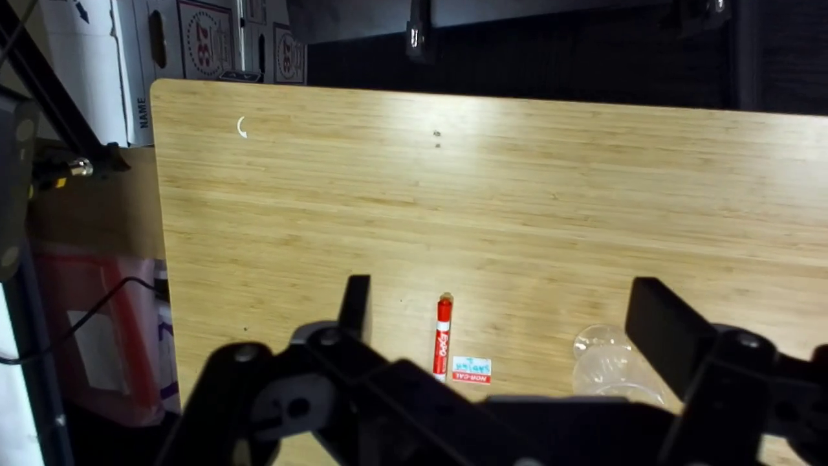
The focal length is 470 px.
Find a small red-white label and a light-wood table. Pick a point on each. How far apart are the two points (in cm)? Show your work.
Small red-white label: at (471, 370), depth ~ 63.8 cm
Light-wood table: at (453, 213), depth ~ 58.0 cm
Difference across the image ~ 21.0 cm
Depth difference = 63.8 - 58.0 = 5.8 cm
Straight-line distance = sqrt(difference across the image**2 + depth difference**2) = sqrt(21.0**2 + 5.8**2) = 21.8 cm
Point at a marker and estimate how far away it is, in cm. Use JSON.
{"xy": [442, 343], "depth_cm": 61.4}
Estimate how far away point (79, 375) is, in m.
1.07
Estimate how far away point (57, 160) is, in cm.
44.8
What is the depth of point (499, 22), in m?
0.52
